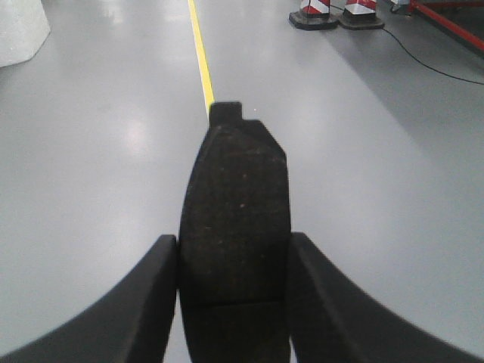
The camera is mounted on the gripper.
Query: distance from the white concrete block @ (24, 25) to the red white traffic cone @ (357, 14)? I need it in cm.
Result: 246.2 centimeters.
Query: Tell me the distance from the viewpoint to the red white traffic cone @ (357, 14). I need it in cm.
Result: 303.2 centimeters.
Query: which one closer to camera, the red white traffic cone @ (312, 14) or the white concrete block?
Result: The white concrete block.
